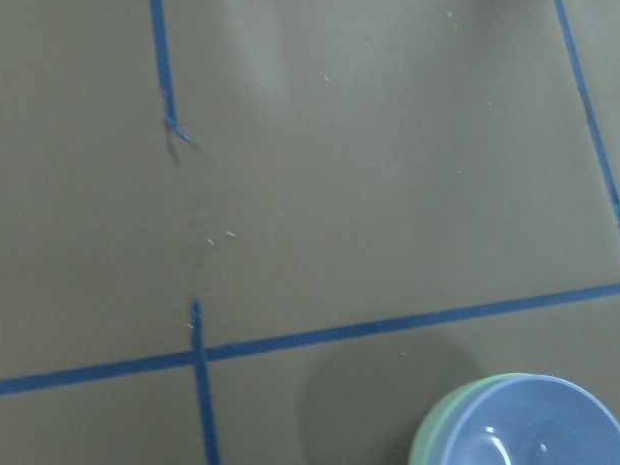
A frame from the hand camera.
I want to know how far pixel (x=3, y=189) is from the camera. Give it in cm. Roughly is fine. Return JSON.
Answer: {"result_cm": 35}
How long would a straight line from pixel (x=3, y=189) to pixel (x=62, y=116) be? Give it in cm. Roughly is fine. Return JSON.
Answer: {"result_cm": 7}
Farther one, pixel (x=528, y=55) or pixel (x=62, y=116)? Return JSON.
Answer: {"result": "pixel (x=528, y=55)"}
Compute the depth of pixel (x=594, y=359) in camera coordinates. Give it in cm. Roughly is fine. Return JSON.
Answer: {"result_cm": 41}
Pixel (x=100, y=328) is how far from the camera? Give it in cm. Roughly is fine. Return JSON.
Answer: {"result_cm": 34}
